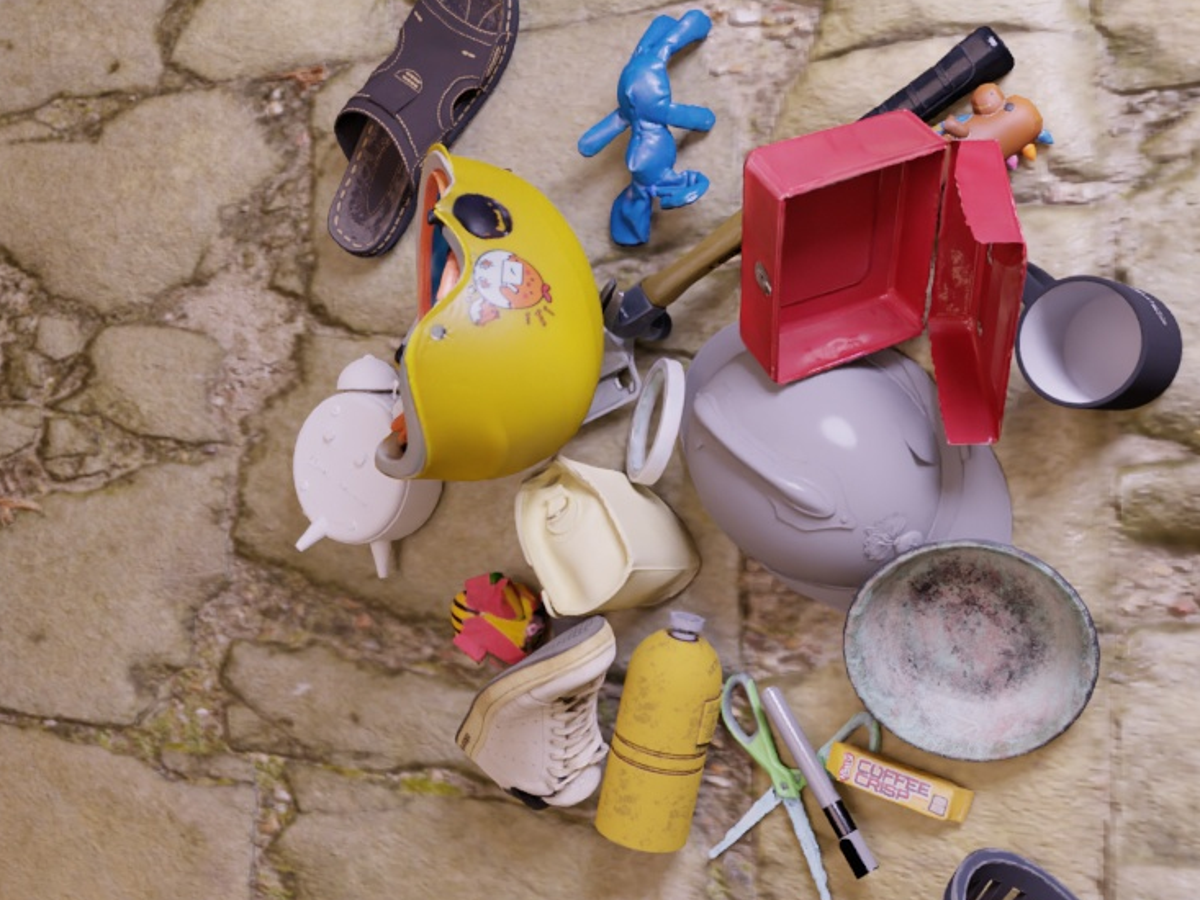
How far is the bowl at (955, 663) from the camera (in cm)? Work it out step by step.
Edge pixels: (842, 650), (1099, 650)
Physical size ≈ 16.4 cm
Apparent size = 1099 - 842 = 257 px
Focal length ≈ 1500 px
Distance = focal length · physical size / apparent size = 1500 · 16.4 / 257 = 95.7 cm
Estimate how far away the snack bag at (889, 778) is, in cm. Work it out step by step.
Edge pixels: (824, 756), (970, 809)
Physical size ≈ 10.4 cm
Apparent size = √((970 - 824)² + (809 - 756)²) = 155 px
Distance = focal length · physical size / apparent size = 1500 · 10.4 / 155 = 100.6 cm
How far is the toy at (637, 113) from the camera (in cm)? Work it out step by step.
Edge pixels: (641, 36), (647, 240)
Physical size ≈ 14.9 cm
Apparent size = √((647 - 641)² + (240 - 36)²) = 204 px
Distance = focal length · physical size / apparent size = 1500 · 14.9 / 204 = 109.6 cm
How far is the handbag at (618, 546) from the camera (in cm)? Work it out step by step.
Edge pixels: (517, 538), (691, 538)
Physical size ≈ 12.6 cm
Apparent size = 691 - 517 = 174 px
Distance = focal length · physical size / apparent size = 1500 · 12.6 / 174 = 108.6 cm
